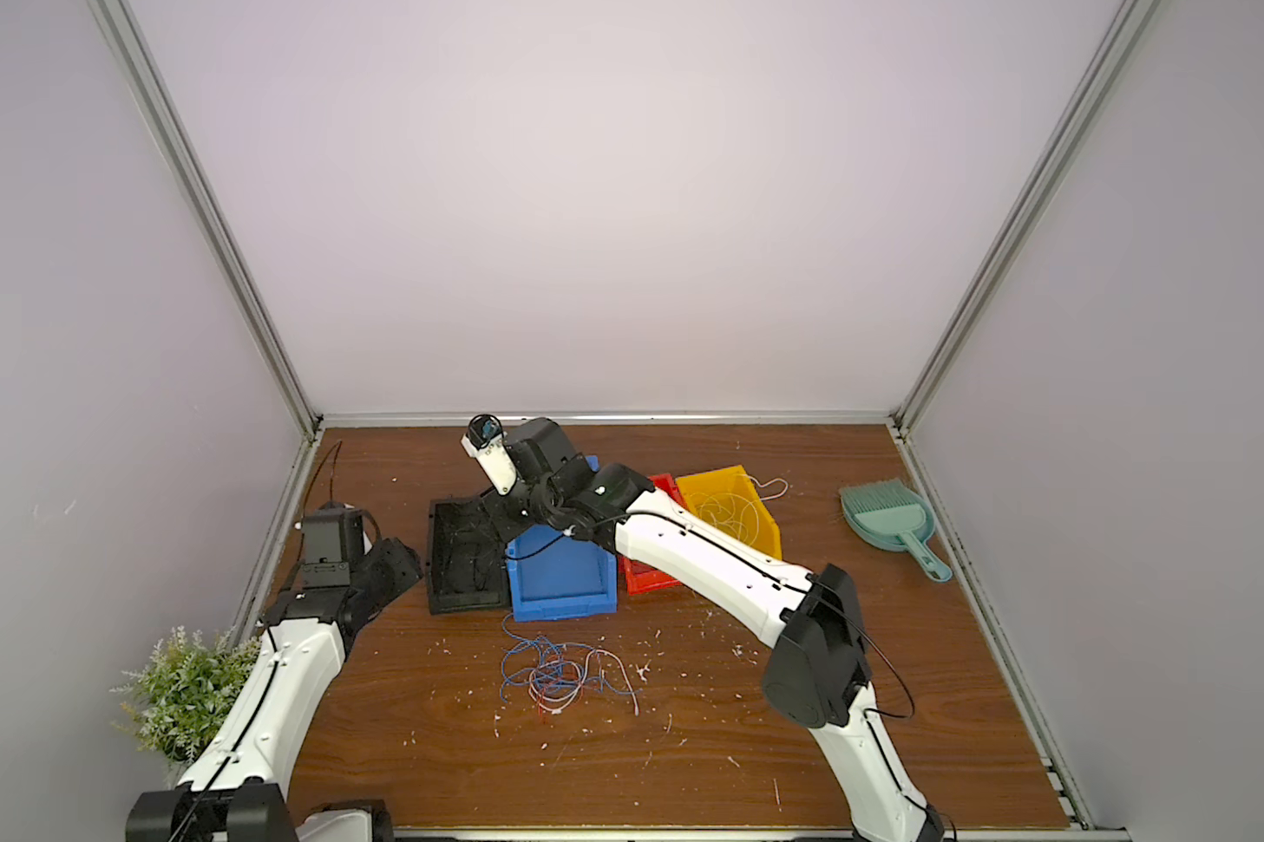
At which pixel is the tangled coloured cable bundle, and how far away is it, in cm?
(552, 675), 88.6 cm
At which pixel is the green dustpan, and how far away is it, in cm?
(875, 511), 108.4 cm
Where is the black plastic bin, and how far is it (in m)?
(468, 549), 1.038 m
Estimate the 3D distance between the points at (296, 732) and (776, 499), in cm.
75.9
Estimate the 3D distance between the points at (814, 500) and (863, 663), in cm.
57.1
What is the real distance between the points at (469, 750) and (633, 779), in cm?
22.2
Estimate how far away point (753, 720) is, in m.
0.867
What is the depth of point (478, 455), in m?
0.769
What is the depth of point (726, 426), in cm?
123.7
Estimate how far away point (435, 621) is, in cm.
95.8
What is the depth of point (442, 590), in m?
0.997
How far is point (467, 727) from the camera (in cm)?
86.7
